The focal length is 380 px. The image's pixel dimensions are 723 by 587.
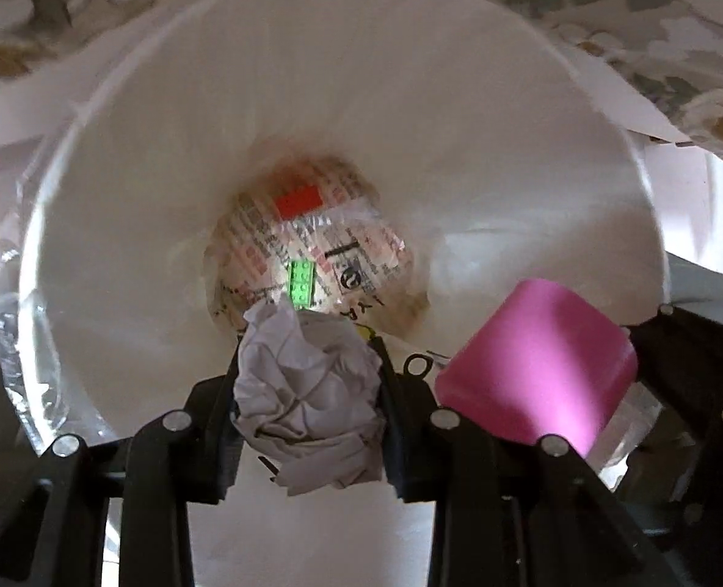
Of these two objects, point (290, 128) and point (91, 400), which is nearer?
point (91, 400)

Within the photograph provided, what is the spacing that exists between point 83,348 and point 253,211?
0.840 ft

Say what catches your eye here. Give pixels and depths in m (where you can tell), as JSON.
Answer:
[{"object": "white bin", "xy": [437, 62], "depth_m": 0.122}, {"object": "green brick", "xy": [303, 282], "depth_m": 0.350}, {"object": "red brick", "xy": [298, 201], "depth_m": 0.336}, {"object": "pink cup", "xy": [541, 367]}]

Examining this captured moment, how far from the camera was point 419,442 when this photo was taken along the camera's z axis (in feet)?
0.257

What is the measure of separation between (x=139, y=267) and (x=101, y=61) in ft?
0.256

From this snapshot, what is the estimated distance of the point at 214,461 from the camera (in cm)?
6.8

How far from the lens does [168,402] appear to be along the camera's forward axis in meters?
0.138

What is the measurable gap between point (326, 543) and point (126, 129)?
194 mm

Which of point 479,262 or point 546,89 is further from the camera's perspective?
point 479,262

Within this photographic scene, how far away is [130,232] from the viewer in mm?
109

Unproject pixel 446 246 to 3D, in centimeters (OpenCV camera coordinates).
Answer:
(6.3, -3.3, 27.0)

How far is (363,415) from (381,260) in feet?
0.954

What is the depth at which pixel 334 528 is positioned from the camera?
0.169 meters

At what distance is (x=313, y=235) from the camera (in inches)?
13.79

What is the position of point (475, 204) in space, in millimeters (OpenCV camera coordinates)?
(72, -54, 222)

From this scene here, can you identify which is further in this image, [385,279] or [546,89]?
[385,279]

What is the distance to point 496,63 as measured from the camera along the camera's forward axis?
0.362 feet

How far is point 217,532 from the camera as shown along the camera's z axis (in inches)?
5.02
